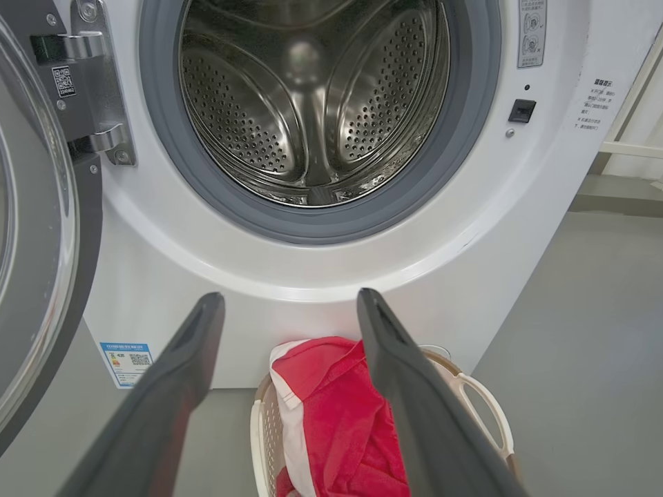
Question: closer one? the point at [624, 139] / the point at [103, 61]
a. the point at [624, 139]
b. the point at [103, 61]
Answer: b.

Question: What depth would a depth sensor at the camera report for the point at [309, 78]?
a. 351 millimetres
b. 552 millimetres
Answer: b.

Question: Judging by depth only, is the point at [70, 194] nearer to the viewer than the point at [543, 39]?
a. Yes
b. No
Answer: a.

